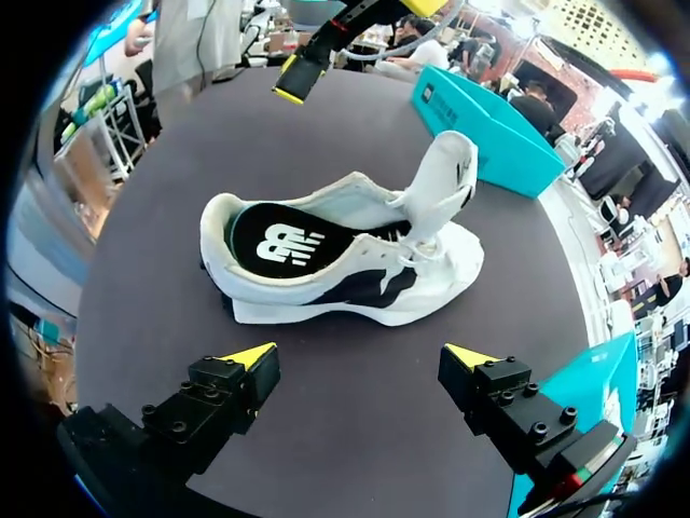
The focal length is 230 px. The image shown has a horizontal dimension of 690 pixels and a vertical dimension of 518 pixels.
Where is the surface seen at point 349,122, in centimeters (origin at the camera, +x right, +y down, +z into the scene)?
(-2.2, -29.2, 39.9)

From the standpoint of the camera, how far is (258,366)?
0.08 meters

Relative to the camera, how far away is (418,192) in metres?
0.17

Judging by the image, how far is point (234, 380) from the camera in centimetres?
6.2

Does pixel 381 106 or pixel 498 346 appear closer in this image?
pixel 498 346

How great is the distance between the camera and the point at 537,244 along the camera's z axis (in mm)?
370

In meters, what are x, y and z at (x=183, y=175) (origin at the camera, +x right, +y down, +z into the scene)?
(-0.283, -0.144, 0.260)

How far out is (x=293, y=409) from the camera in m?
0.17

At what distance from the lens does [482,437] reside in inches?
7.43

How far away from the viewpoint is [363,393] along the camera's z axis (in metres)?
0.20

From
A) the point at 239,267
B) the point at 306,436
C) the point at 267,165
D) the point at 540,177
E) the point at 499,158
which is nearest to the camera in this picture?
the point at 239,267

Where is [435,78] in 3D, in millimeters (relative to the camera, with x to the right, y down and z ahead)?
(184, -463, 397)

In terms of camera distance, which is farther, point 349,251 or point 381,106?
point 381,106

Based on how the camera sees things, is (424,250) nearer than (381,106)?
Yes

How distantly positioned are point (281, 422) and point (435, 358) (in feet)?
0.57

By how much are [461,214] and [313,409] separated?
34.4 cm

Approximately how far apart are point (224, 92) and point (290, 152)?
16.14 inches

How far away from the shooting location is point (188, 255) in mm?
213

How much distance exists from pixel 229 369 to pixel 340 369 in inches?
6.03

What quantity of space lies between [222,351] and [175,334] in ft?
0.21

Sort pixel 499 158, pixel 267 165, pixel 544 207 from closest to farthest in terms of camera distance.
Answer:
pixel 267 165 → pixel 499 158 → pixel 544 207

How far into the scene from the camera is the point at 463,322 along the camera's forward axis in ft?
0.83

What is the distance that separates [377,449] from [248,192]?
13.48 inches
